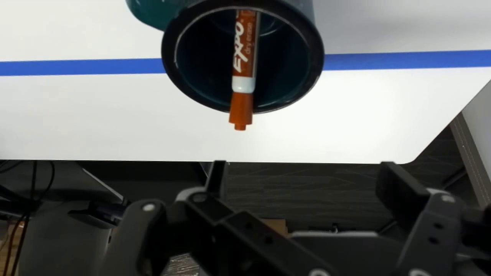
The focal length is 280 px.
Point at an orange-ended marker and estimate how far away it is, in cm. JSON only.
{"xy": [247, 16], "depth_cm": 17.6}
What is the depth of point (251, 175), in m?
2.715
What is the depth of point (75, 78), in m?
0.341
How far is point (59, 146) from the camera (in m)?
0.506
